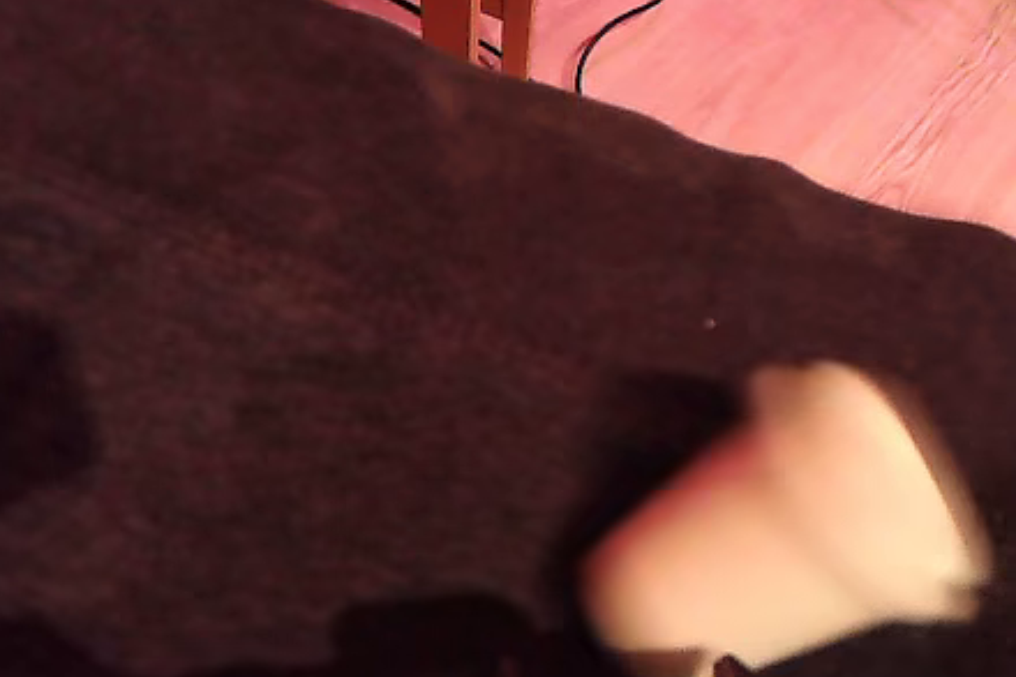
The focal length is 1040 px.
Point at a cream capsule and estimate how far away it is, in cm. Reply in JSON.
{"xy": [795, 525], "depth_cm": 15.2}
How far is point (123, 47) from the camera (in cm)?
16.7
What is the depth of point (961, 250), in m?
0.194
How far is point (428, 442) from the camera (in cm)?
15.3
